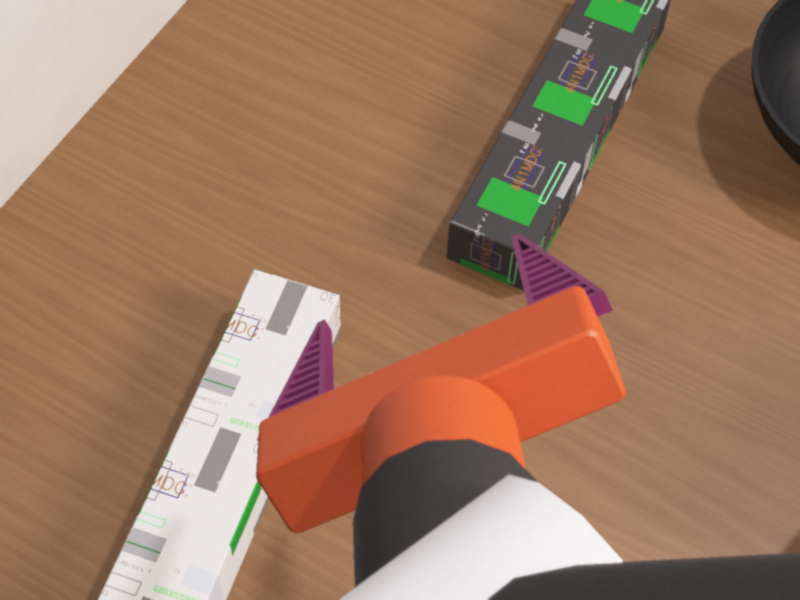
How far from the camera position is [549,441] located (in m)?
0.75

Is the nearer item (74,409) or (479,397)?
(479,397)

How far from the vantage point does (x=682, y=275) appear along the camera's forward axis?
0.80 meters

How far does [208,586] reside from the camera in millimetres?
667

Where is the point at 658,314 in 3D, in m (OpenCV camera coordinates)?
(0.136, 0.008, 0.786)

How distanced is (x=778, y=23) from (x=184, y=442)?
0.41 metres

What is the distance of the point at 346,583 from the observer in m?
0.71

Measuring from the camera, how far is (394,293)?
790 mm

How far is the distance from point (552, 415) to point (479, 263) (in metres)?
0.31

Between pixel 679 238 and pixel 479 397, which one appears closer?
pixel 479 397

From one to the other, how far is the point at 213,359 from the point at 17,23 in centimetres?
19.6

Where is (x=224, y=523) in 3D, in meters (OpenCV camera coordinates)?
(-0.080, 0.102, 0.682)

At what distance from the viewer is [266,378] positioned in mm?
721

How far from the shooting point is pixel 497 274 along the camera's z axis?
790mm

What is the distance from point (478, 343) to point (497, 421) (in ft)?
0.13

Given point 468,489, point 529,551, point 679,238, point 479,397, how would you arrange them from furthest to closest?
point 679,238 > point 479,397 > point 468,489 > point 529,551

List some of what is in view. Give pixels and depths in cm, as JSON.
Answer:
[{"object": "box", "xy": [554, 134], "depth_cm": 80.2}]

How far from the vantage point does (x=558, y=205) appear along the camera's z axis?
77.9 centimetres
